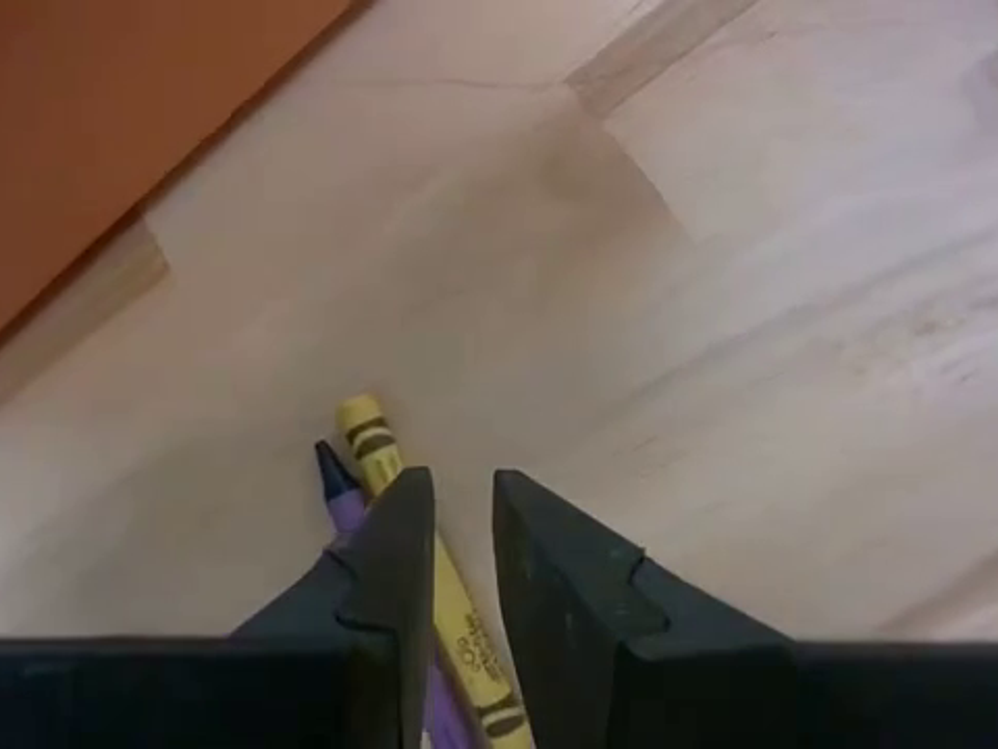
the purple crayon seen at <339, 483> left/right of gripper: left
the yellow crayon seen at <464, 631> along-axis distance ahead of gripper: 0.6 inches
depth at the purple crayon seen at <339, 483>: 5.6 inches
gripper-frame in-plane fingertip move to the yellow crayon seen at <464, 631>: 0.1 inches to the right, 1.5 inches down
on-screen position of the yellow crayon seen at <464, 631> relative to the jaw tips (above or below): below
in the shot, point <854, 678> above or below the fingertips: below
